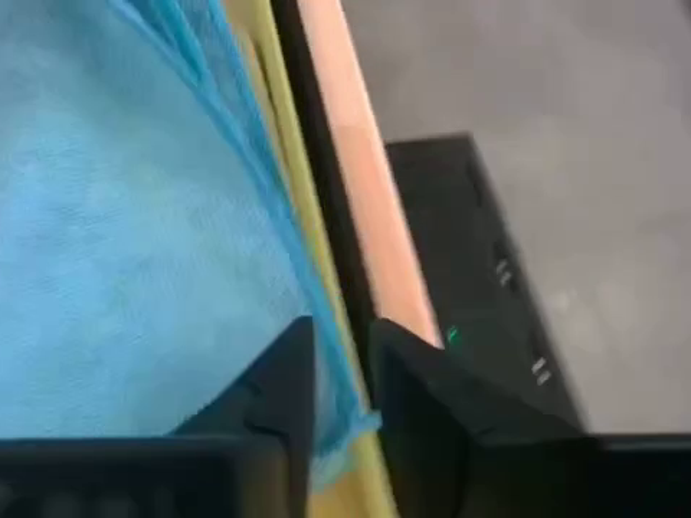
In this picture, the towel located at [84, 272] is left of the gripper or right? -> Left
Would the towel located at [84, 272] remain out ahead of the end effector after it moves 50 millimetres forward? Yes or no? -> No
